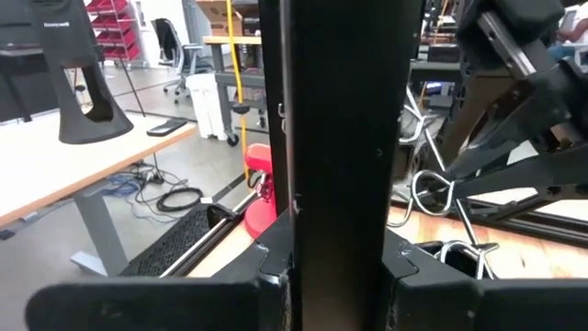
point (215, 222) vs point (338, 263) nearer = Point (338, 263).
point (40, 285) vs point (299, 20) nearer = Point (299, 20).
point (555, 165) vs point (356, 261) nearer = Point (356, 261).
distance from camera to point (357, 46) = 1.9 inches.
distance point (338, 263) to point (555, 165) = 6.5 inches.
